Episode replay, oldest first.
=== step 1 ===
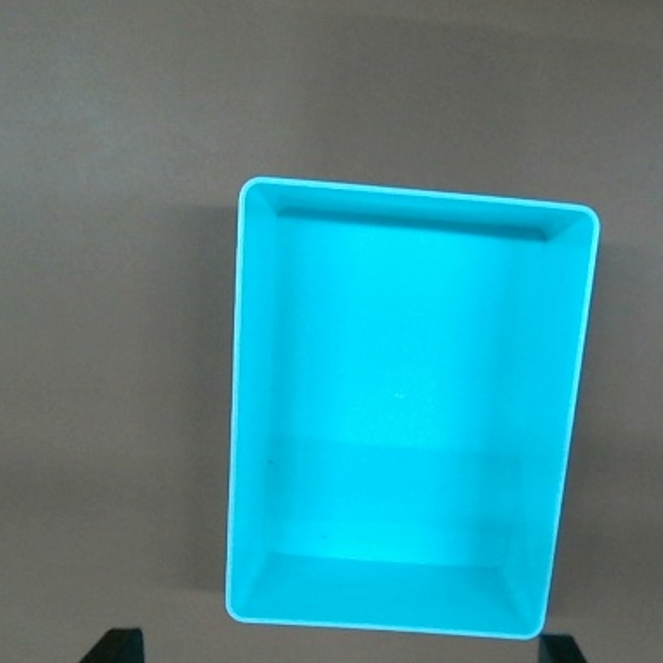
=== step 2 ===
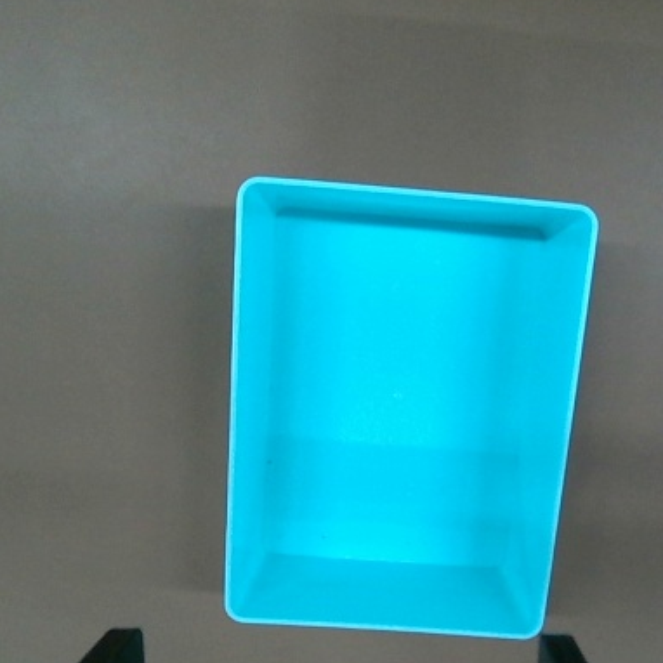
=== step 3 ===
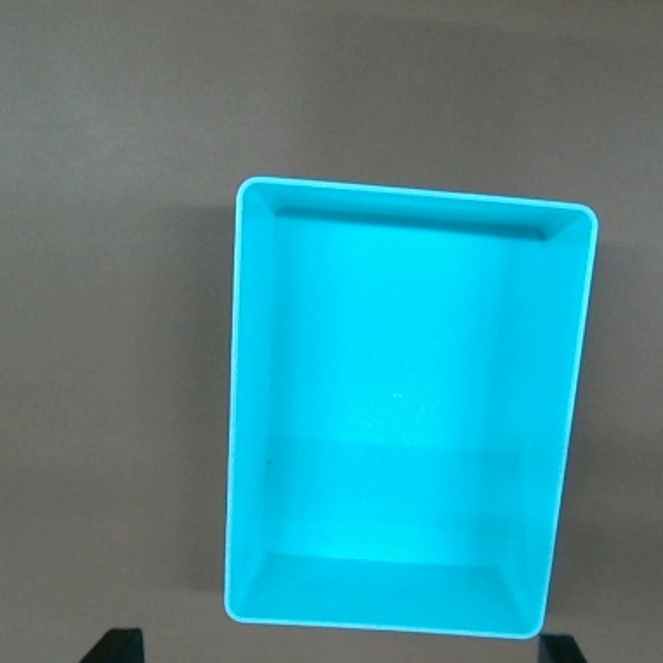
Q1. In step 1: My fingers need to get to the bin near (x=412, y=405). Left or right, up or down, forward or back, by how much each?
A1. Right 1.3 inches / up 0.4 inches / forward 16.2 inches

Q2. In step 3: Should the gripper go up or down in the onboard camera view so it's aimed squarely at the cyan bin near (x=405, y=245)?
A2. Up

